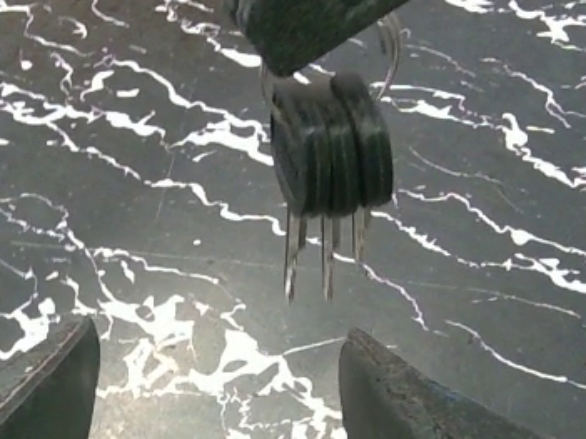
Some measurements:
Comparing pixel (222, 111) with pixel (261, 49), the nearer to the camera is pixel (261, 49).
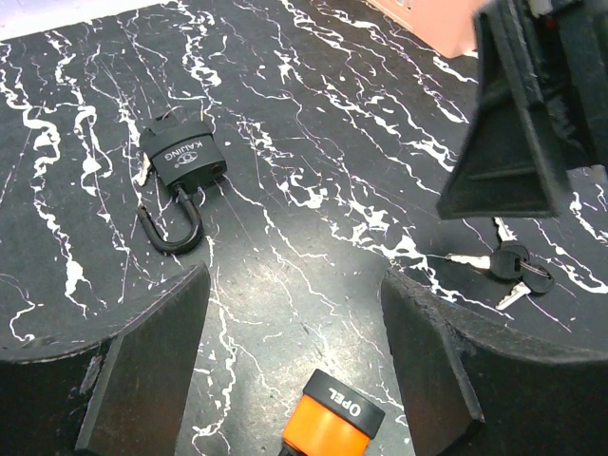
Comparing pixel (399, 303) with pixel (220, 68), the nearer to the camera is pixel (399, 303).
